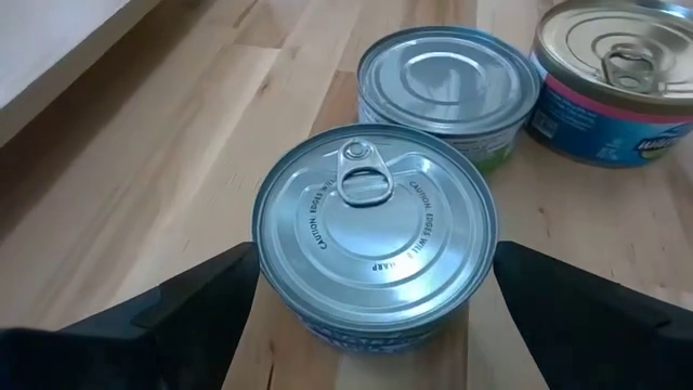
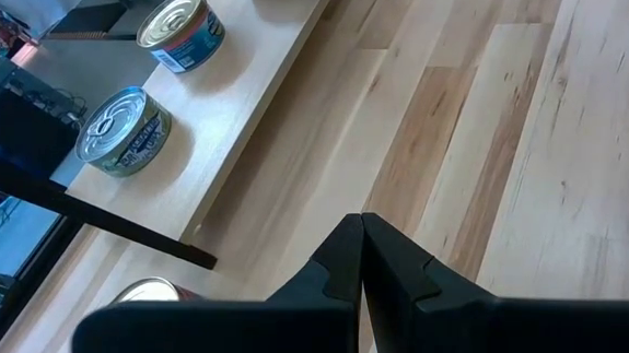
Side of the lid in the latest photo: left.
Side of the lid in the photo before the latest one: right.
